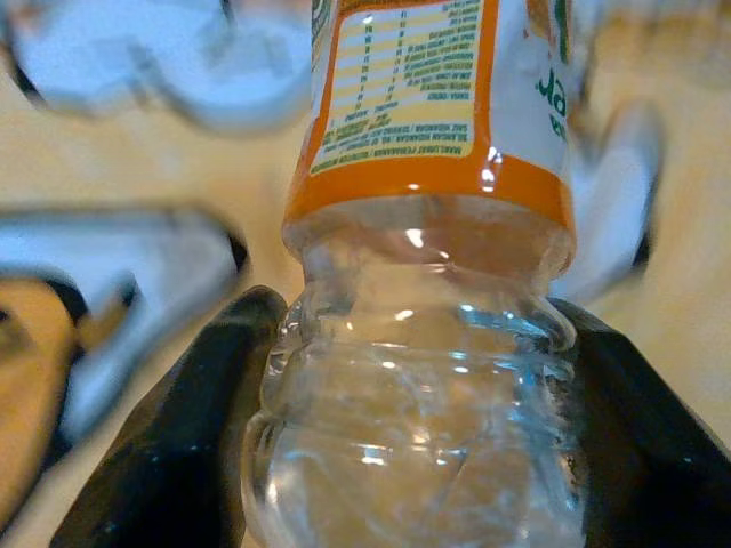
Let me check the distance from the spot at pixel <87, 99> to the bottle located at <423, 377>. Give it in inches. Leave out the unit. 8.6
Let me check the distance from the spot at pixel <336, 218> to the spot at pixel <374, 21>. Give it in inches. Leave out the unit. 1.5
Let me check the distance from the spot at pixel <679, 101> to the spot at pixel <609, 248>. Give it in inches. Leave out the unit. 4.2
